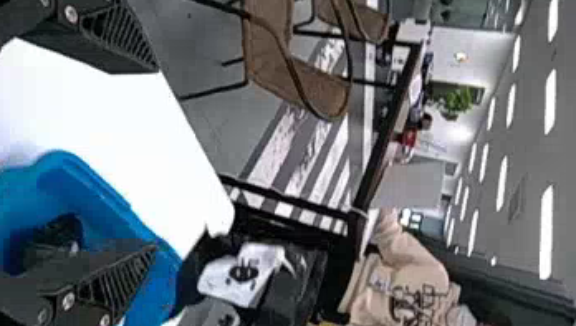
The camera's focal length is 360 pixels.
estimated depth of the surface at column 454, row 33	8.69 meters.
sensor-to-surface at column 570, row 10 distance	5.85 meters.
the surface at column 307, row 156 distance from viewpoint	3.66 meters.
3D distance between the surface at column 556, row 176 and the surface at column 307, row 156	3.43 meters.
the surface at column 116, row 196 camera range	0.37 meters.
